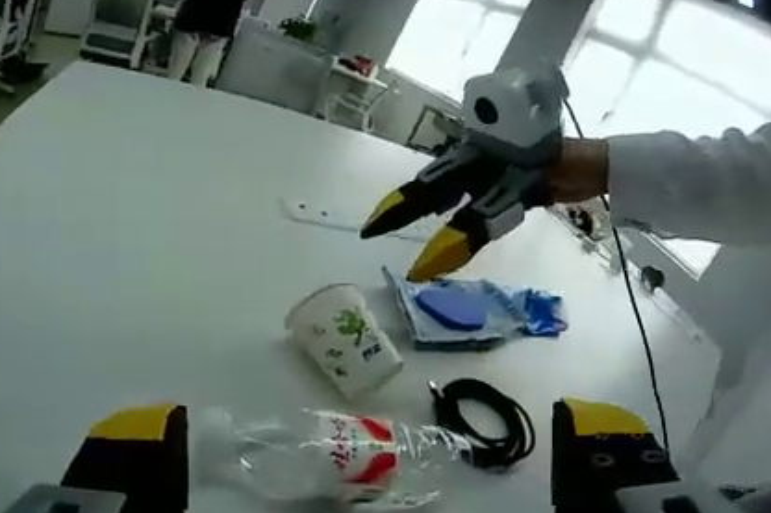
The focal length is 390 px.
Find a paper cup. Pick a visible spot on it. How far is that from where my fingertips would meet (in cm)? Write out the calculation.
Where the fingertips would meet: at (362, 387), depth ≈ 12.4 cm
Paper cup: at (341, 339), depth ≈ 28.2 cm
Ahead = object depth − fingertip depth = 28.2 − 12.4 = 15.8 cm
Right of the fingertips ≈ -1.8 cm
Down from the fingertips ≈ 2.6 cm
Distance = √(ahead² + right² + down²) = √(15.8² + (-1.8)² + 2.6²) = 16.1 cm
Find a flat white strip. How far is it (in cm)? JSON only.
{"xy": [330, 215], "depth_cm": 57.4}
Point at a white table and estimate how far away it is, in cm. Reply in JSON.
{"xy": [97, 223], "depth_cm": 32.1}
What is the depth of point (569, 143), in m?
0.305
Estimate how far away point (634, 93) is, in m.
2.157
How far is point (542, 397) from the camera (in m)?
0.407
